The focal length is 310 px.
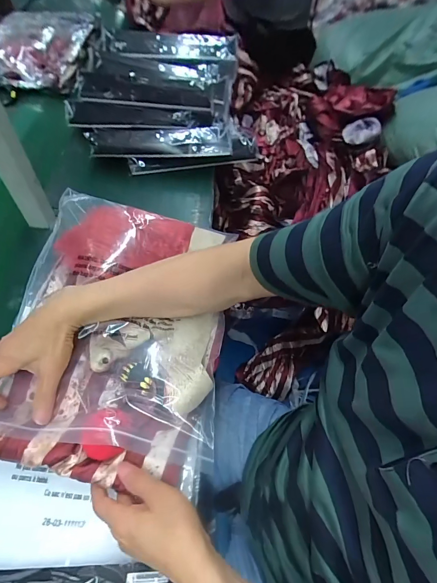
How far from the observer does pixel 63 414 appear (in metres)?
0.337

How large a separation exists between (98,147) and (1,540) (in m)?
0.674

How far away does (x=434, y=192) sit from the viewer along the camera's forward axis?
23.1 centimetres

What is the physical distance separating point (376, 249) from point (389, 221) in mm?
26

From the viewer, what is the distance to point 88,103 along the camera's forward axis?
733 mm

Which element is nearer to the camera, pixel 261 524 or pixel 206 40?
pixel 261 524

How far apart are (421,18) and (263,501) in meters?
1.723

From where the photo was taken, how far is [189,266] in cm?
40.1

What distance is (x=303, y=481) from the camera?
1.094ft

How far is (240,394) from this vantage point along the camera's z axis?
1.918 feet

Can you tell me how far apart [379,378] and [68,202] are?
49.7 cm

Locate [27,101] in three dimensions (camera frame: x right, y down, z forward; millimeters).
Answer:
(-540, -525, 917)

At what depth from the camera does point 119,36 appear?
0.745 meters

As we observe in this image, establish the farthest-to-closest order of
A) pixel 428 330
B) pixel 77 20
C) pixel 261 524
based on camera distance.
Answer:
pixel 77 20 → pixel 261 524 → pixel 428 330

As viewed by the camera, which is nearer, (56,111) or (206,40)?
(206,40)

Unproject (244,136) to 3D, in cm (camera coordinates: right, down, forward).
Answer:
(5.8, -35.2, 76.9)

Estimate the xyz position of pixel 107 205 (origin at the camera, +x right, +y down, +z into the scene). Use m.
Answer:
(-0.170, -0.127, 0.482)

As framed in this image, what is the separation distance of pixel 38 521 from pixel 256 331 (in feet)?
3.391

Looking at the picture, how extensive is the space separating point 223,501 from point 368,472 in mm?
351

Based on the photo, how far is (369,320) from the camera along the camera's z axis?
0.919 ft

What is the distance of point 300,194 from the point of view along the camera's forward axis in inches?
35.48

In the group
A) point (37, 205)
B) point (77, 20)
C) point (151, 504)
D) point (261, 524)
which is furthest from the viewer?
point (77, 20)
